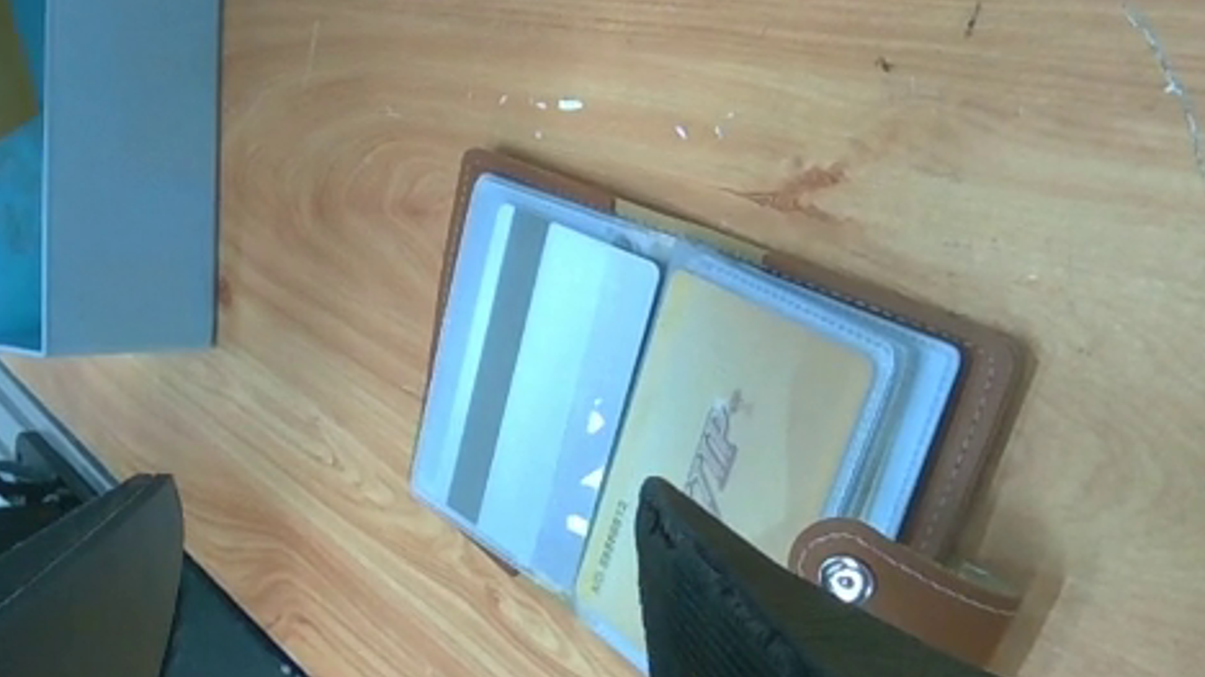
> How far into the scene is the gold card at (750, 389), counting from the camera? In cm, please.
22.8 centimetres
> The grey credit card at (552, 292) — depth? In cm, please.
27.4 centimetres
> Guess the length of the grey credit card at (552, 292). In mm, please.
88 millimetres
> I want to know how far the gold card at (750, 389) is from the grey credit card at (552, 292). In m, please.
0.063 metres
